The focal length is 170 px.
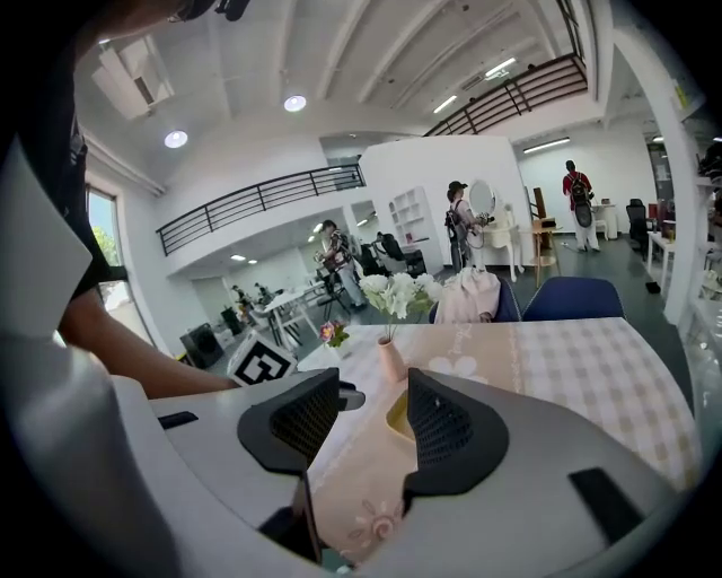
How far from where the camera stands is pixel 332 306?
3.738 metres

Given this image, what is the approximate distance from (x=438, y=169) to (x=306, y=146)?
3.725 meters

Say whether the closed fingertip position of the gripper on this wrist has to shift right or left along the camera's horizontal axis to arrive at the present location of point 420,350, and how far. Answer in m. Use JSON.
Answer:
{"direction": "right", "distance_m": 0.189}

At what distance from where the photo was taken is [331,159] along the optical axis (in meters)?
4.464

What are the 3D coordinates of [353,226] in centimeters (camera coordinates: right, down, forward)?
(-34.2, -173.8, 471.7)

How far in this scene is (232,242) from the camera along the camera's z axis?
3.618 metres

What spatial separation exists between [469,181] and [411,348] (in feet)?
10.249

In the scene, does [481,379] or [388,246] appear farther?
[388,246]

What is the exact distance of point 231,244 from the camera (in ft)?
11.924

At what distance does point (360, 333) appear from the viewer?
2.508 ft

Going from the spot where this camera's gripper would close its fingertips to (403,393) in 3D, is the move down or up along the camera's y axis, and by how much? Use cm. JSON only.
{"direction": "down", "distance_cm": 19.0}

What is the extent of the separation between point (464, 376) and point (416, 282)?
0.277 m

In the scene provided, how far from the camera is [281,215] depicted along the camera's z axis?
3.972 meters

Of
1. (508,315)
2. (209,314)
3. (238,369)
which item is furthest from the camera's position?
(209,314)

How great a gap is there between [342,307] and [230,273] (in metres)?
3.844

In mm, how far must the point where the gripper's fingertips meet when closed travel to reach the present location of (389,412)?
302

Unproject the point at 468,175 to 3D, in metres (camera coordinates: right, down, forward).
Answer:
(1.741, -1.880, 2.308)

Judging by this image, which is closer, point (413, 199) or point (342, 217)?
point (413, 199)

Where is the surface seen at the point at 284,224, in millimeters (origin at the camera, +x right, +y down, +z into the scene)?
(-2098, -1631, 4030)

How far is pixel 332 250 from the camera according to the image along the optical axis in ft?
9.335

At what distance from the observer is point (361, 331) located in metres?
0.785

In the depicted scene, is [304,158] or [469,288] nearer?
[469,288]

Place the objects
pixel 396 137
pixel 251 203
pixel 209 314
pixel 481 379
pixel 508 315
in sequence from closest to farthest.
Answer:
pixel 481 379 → pixel 508 315 → pixel 251 203 → pixel 209 314 → pixel 396 137

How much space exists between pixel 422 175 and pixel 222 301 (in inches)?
257.58

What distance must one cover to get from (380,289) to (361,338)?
16.25 inches

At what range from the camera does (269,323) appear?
2.247m

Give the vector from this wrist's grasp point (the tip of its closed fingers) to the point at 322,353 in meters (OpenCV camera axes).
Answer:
(-0.181, 0.237, 0.587)
